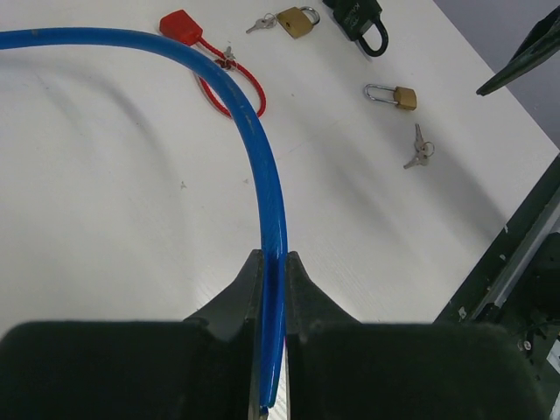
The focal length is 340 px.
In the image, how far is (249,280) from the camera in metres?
0.107

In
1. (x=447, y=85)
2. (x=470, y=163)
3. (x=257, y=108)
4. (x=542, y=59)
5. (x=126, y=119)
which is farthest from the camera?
(x=447, y=85)

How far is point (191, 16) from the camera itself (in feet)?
1.252

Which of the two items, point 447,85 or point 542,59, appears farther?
point 447,85

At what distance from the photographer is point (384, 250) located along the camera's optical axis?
1.212ft

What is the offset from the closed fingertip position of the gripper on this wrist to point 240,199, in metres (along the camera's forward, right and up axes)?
(0.182, -0.037, 0.034)

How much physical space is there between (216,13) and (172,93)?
12.9 cm

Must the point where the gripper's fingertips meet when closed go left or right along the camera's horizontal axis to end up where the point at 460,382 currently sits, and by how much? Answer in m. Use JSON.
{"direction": "right", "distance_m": 0.020}

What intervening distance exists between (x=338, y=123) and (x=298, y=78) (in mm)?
72

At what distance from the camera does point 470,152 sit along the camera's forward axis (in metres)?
0.469

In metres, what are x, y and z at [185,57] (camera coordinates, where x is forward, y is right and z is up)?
(0.178, -0.051, 0.083)

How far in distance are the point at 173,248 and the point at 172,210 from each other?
0.116 ft

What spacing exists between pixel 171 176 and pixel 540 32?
294 mm

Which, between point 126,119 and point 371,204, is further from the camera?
point 371,204

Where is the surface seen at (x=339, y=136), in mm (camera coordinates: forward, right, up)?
(398, 67, 91)

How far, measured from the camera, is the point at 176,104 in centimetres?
34.0

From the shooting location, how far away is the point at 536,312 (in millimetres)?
402

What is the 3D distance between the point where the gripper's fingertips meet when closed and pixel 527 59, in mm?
170

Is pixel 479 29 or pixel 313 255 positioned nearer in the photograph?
pixel 313 255

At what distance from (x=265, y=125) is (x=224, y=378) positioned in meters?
0.342

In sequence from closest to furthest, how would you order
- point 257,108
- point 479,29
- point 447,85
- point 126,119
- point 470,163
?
point 126,119
point 257,108
point 470,163
point 447,85
point 479,29

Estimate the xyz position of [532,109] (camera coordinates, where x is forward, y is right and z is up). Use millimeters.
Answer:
(592, 441, 185)

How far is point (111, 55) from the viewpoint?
0.333m

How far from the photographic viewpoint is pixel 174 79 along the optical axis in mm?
348

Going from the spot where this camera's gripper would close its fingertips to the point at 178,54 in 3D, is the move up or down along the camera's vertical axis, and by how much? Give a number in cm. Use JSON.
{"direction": "up", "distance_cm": 10.4}

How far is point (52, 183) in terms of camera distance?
10.96 inches

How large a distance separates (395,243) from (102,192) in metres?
0.297
